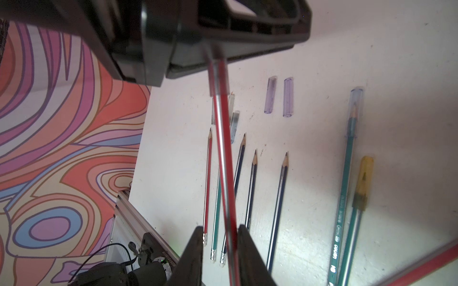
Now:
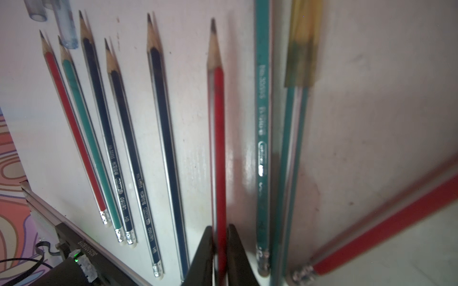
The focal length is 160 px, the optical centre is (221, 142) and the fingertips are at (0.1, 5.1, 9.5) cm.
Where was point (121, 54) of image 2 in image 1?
[260, 158]
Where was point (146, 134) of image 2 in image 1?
[262, 198]
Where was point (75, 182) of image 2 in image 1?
[182, 208]
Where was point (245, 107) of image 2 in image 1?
[329, 206]
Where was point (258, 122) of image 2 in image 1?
[338, 216]
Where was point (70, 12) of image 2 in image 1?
[235, 129]
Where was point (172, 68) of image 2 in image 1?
[291, 175]
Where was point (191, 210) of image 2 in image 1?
[281, 250]
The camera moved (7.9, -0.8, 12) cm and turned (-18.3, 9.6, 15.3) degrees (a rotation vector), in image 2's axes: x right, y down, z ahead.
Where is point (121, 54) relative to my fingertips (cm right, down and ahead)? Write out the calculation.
Same point in image 1: (260, 158)
Lens distortion: small
Corrected for the turn = (260, 158) rotated by (18.3, -9.6, -15.3) degrees = (229, 100)
Parallax in x = 229 - 121 = 108 px
Pixels from centre = 229 - 221 = 8 px
Depth = (focal length * move right - pixels from centre * move ahead) / parallax = (160 * 7.9 - 8 * 12) / 108 = (1264 - 96) / 108 = 1168 / 108 = 10.8 cm
Right of the camera: about -6.8 cm
Down from the camera: about -5.6 cm
From the fingertips = (right, down, depth) - fingertips = (-6.8, -5.6, 10.8) - (0.1, 5.1, 9.5) = (-6.9, -10.7, 1.3) cm
Between the fingers? no
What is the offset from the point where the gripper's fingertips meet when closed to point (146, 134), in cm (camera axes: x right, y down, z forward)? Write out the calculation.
Same point in image 1: (262, 198)
Lens distortion: small
Corrected for the turn = (262, 198) rotated by (18.3, -9.6, -15.3) degrees = (239, 136)
Parallax in x = 239 - 146 = 93 px
Pixels from centre = 239 - 221 = 18 px
Depth = (focal length * move right - pixels from centre * move ahead) / parallax = (160 * 7.9 - 18 * 12) / 93 = (1264 - 216) / 93 = 1048 / 93 = 11.3 cm
Right of the camera = (x - centre x) * depth / focal length = (146 - 221) * 11.3 / 160 = -5.3 cm
Down from the camera = (y - centre y) * depth / focal length = (134 - 142) * 11.3 / 160 = -0.6 cm
From the fingertips = (right, down, depth) - fingertips = (-5.3, -0.6, 11.3) - (0.1, 5.1, 9.5) = (-5.4, -5.7, 1.8) cm
Between the fingers? no
